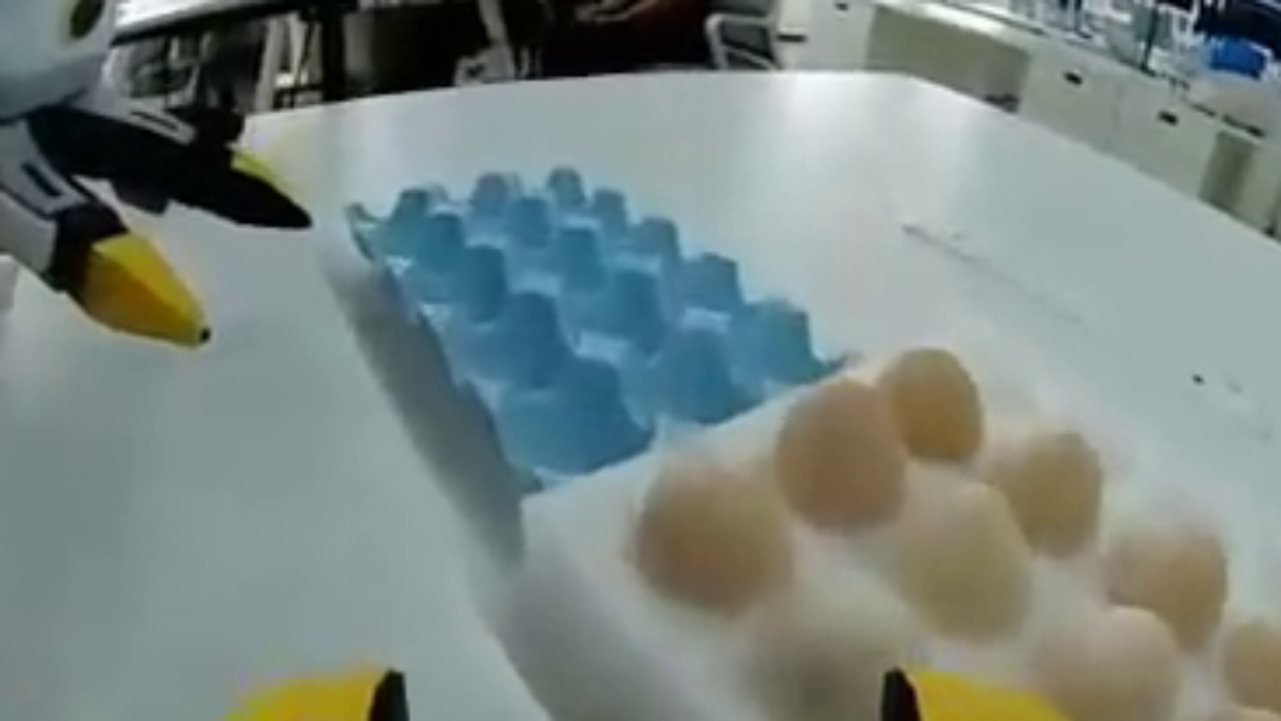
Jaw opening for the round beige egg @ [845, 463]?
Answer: Close to 1.5 in.
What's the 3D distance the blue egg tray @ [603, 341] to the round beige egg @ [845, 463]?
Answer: It comes to 4.0 in.
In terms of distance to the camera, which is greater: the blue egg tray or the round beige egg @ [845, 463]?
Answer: The blue egg tray lies farther out.
